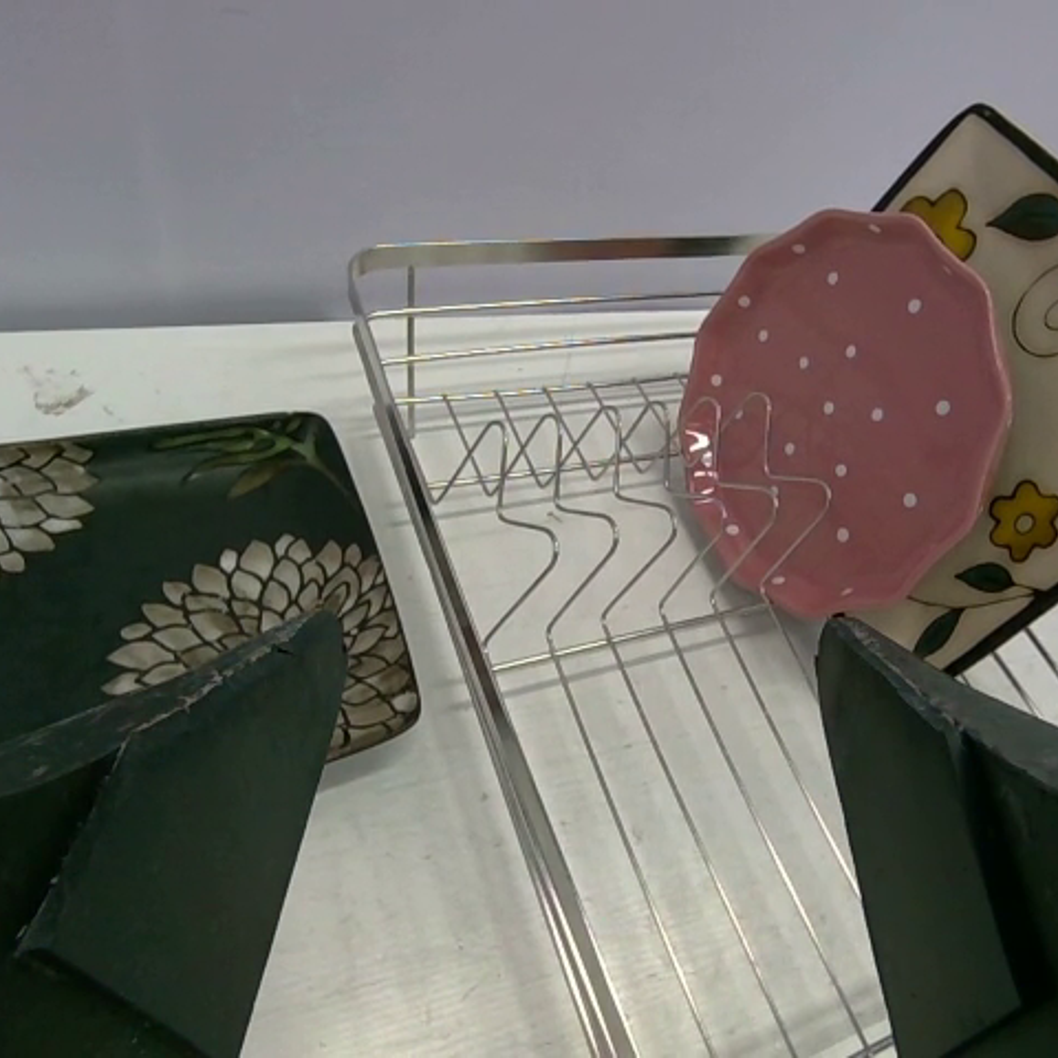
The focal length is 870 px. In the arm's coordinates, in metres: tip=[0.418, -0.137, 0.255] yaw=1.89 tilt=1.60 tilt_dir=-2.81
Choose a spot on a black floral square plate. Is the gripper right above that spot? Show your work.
Black floral square plate: pixel (91, 567)
Going straight down, the gripper lands at: (433, 988)
Gap right in the picture: about -0.178 m
Gap up in the picture: about 0.157 m
Picture right, in the arm's axes = (cos(yaw), sin(yaw)) = (cos(1.89), sin(1.89)) = (-0.314, 0.949)
Picture up, in the arm's axes = (-sin(yaw), cos(yaw)) = (-0.949, -0.314)
Move = gap right * picture right + gap up * picture up = -0.178 * (-0.314, 0.949) + 0.157 * (-0.949, -0.314) = (-0.093, -0.218) m
Target = tip + move = (0.418, -0.137) + (-0.093, -0.218) = (0.325, -0.355) m
Distance to move = sqrt((-0.093)^2 + (-0.218)^2) = 0.237 m
Lined up (within 0.02 m)? 0.237 >= 0.02, so no
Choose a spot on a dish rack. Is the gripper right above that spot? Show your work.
Dish rack: pixel (640, 688)
Going straight down, the gripper lands at: (433, 988)
Gap right in the picture: about 0.082 m
Gap up in the picture: about 0.142 m
Picture right, in the arm's axes = (cos(yaw), sin(yaw)) = (cos(1.89), sin(1.89)) = (-0.314, 0.949)
Picture up, in the arm's axes = (-sin(yaw), cos(yaw)) = (-0.949, -0.314)
Move = gap right * picture right + gap up * picture up = 0.082 * (-0.314, 0.949) + 0.142 * (-0.949, -0.314) = (-0.161, 0.033) m
Target = tip + move = (0.418, -0.137) + (-0.161, 0.033) = (0.257, -0.104) m
Distance to move = sqrt((-0.161)^2 + 0.033^2) = 0.164 m
Lined up (within 0.02 m)? 0.164 >= 0.02, so no
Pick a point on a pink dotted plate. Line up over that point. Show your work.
Pink dotted plate: pixel (847, 402)
Going straight down, the gripper lands at: (433, 988)
Gap right in the picture: about 0.151 m
Gap up in the picture: about 0.240 m
Picture right, in the arm's axes = (cos(yaw), sin(yaw)) = (cos(1.89), sin(1.89)) = (-0.314, 0.949)
Picture up, in the arm's axes = (-sin(yaw), cos(yaw)) = (-0.949, -0.314)
Move = gap right * picture right + gap up * picture up = 0.151 * (-0.314, 0.949) + 0.240 * (-0.949, -0.314) = (-0.275, 0.068) m
Target = tip + move = (0.418, -0.137) + (-0.275, 0.068) = (0.143, -0.069) m
Distance to move = sqrt((-0.275)^2 + 0.068^2) = 0.283 m
Already lined up (within 0.02 m)? 0.283 >= 0.02, so no
